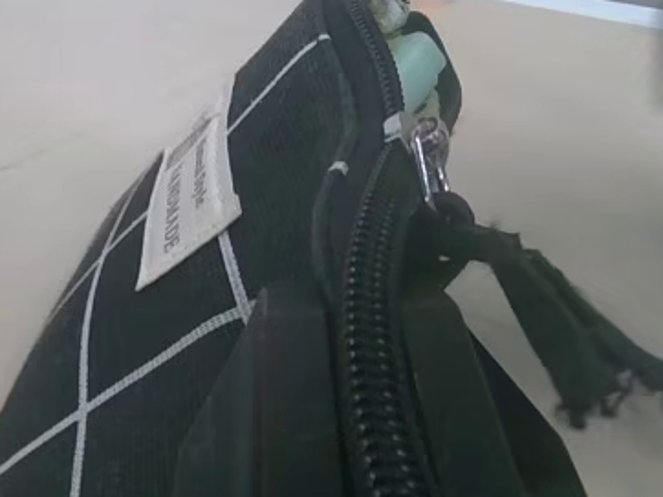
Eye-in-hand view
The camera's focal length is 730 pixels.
Pixel (x=97, y=114) is at a depth of 35.0 centimetres.
The real-world distance between pixel (x=182, y=204) and pixel (x=396, y=345) is approximately 8.8 centimetres.
From the lens, pixel (x=182, y=204) is about 15.1 centimetres away.
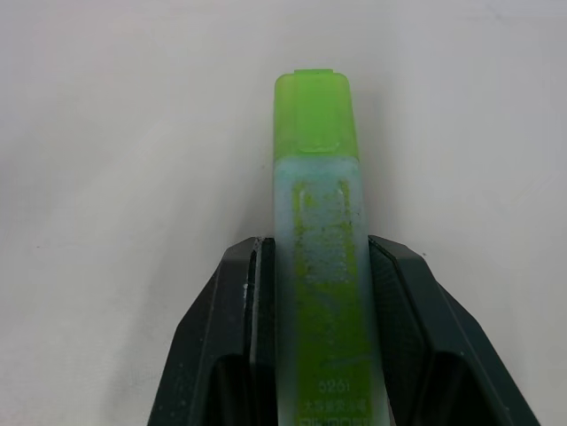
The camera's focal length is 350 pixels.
Pixel (x=215, y=308) is at a depth of 6.4 centimetres.
The real-world distance between pixel (x=322, y=356) and pixel (x=347, y=135) is approximately 5.6 centimetres.
From the lens, pixel (x=228, y=218) is about 11.0 centimetres away.
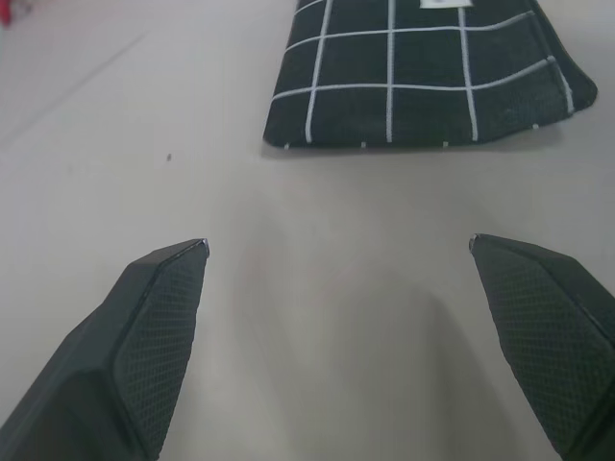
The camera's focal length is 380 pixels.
Pixel (x=561, y=71) is at a depth of 14.6 centimetres.
The real-world distance between pixel (x=561, y=71) and pixel (x=409, y=169) is approximately 6.8 centimetres.
From the lens, pixel (x=547, y=382) is about 7.0 centimetres away.
